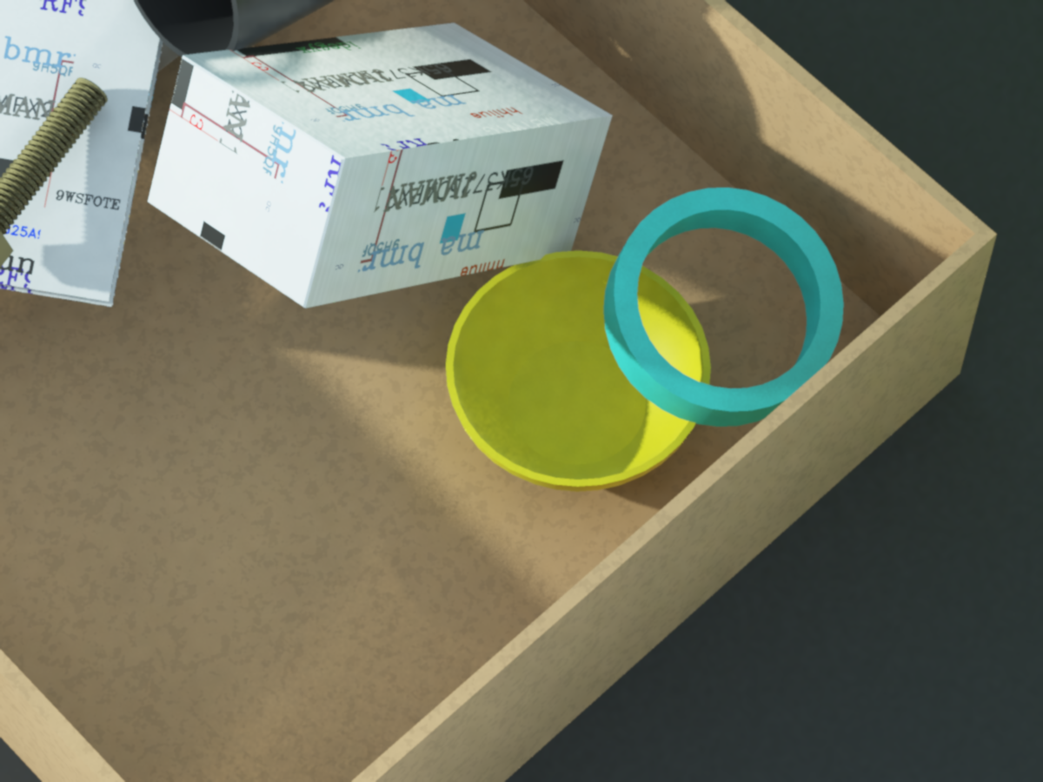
Compute the depth of the box in camera coordinates. Use feet.

~4.0 feet.

How long is the box physically? Use feet.

~0.6 feet.

